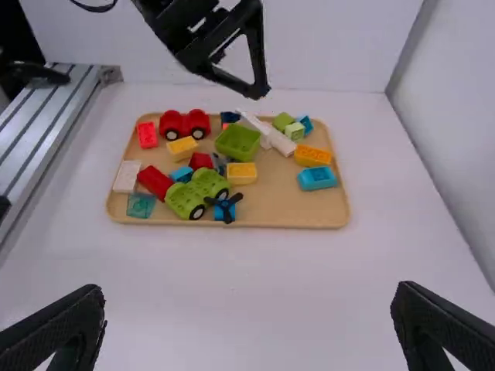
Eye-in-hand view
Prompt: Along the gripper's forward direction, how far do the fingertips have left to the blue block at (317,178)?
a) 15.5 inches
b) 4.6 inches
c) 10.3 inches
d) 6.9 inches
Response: a

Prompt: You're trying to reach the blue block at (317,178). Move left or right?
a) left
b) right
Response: b

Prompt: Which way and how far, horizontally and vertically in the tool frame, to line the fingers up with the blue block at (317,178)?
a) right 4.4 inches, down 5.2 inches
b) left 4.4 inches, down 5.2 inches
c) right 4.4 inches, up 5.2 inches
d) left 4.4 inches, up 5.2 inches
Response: a

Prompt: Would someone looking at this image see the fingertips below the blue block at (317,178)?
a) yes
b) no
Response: a

